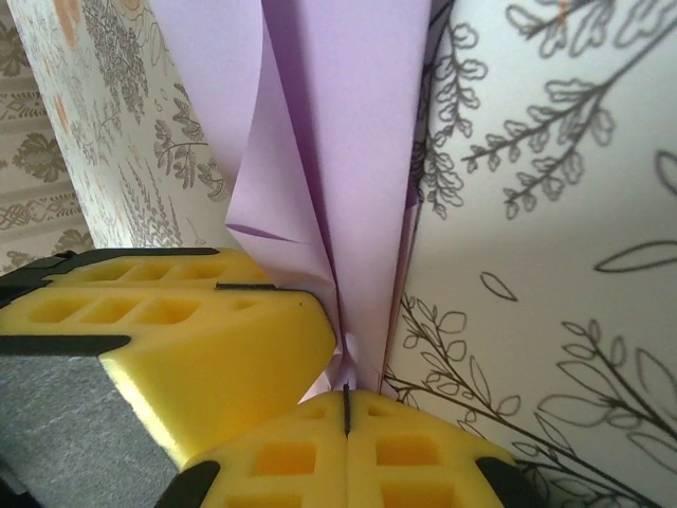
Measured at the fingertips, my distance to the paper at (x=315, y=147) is 5.9 cm.
